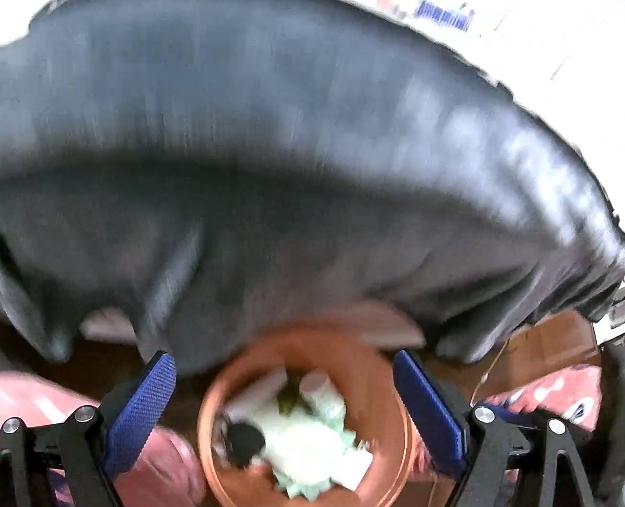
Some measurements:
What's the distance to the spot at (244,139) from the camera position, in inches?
3.3
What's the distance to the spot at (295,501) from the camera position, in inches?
11.6
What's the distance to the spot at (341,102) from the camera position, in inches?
3.6
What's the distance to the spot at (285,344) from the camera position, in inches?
11.8
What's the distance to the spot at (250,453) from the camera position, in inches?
12.6
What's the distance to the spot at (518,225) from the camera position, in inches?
5.5
